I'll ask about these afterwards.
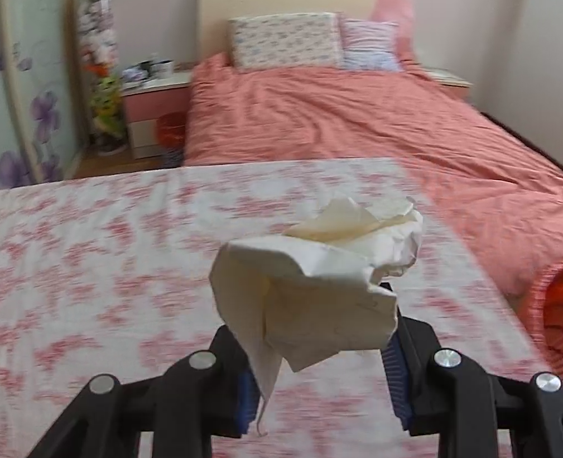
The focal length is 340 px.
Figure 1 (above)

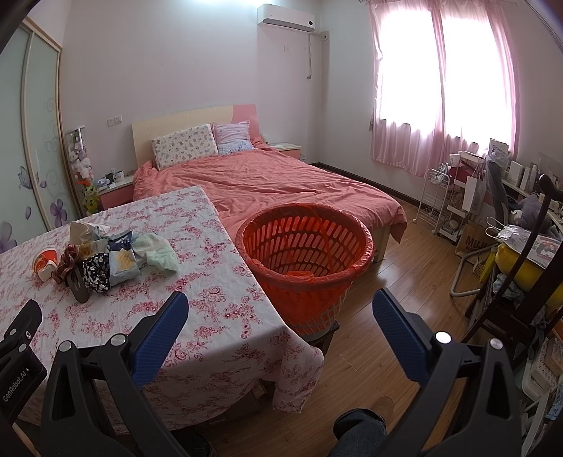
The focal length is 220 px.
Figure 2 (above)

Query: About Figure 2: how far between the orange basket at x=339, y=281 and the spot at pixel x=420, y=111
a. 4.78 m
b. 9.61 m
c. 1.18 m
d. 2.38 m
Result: d. 2.38 m
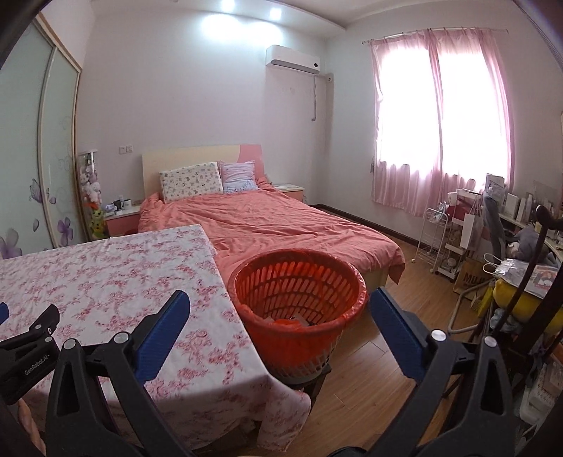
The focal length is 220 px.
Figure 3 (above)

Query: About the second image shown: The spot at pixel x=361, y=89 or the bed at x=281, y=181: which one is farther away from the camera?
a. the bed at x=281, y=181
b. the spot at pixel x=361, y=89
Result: b. the spot at pixel x=361, y=89
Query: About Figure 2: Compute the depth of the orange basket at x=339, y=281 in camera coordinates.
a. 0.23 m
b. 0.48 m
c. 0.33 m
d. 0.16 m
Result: c. 0.33 m
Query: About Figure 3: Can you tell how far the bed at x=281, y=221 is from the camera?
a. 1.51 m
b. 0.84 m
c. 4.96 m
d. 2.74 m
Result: a. 1.51 m
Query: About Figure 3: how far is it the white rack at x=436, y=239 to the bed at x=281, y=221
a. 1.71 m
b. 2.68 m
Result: a. 1.71 m
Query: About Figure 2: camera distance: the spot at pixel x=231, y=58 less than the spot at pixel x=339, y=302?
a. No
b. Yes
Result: a. No
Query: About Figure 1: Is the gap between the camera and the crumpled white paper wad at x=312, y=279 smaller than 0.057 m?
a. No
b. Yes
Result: a. No
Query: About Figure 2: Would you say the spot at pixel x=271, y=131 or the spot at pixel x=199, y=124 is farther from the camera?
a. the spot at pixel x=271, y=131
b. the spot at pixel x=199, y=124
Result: a. the spot at pixel x=271, y=131
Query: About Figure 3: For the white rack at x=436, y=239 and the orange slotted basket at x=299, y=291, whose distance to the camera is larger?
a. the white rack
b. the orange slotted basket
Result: a. the white rack
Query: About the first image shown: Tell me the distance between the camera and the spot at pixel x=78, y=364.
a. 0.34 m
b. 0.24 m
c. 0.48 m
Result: b. 0.24 m
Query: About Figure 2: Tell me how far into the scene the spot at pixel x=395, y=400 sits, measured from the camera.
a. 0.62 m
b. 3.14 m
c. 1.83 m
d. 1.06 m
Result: a. 0.62 m
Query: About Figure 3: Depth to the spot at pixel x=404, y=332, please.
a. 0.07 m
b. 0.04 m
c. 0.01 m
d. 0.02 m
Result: a. 0.07 m
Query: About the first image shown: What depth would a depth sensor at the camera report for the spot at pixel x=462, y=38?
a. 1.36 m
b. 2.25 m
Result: b. 2.25 m
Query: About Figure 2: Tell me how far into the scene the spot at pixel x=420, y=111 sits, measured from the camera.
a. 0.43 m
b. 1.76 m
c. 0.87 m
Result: b. 1.76 m
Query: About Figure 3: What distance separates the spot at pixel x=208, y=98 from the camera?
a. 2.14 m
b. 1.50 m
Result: a. 2.14 m
